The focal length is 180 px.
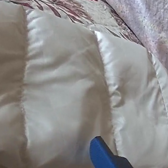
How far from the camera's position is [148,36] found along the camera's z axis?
0.422 metres

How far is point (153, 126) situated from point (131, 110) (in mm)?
36

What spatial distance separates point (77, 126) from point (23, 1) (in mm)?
193

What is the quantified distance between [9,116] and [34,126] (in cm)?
1.8

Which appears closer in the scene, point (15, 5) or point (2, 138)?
point (2, 138)

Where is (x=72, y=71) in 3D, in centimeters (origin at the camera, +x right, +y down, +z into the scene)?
(-1.0, -1.1, 15.8)

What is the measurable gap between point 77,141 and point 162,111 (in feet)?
0.478

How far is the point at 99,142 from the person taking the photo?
0.111 m

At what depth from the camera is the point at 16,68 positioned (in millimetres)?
130

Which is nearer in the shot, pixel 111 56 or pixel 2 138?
pixel 2 138

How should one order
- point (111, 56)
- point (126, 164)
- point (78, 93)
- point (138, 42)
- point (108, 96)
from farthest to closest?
point (138, 42) > point (111, 56) > point (108, 96) > point (78, 93) > point (126, 164)

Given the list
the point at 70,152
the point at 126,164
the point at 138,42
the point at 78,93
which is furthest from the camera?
the point at 138,42

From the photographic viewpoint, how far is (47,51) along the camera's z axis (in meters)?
0.153

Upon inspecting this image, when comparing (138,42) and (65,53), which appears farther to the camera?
(138,42)

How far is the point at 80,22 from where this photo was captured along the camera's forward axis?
0.296 m

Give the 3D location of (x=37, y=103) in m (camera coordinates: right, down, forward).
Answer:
(-0.033, 0.014, 0.126)

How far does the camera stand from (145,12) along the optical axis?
0.405m

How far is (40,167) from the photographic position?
10.7 cm

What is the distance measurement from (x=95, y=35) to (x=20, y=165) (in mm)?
185

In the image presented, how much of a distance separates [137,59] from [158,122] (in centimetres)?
8.5

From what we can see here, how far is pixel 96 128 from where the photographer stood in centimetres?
14.9

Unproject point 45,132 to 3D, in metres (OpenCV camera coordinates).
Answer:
(-0.024, 0.032, 0.115)

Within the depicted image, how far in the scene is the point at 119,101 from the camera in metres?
0.195
